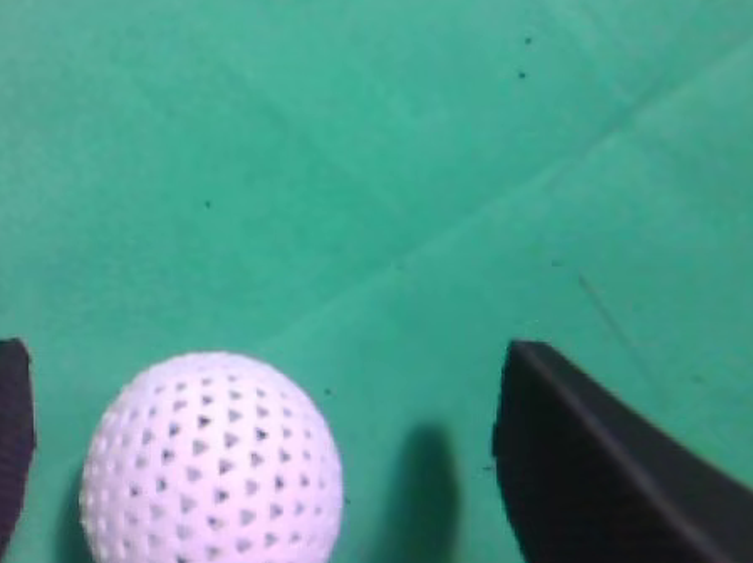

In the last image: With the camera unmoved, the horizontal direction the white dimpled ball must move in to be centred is right.
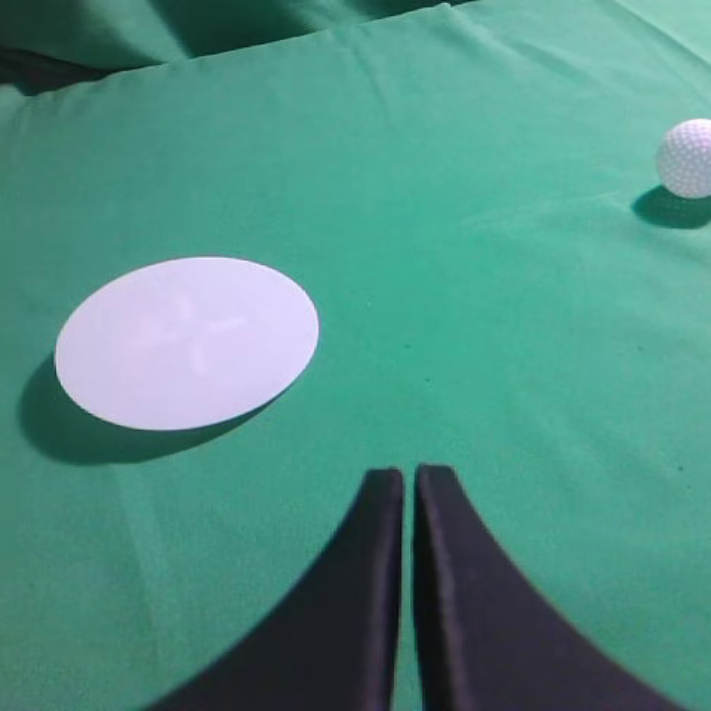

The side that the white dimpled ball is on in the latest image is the right.
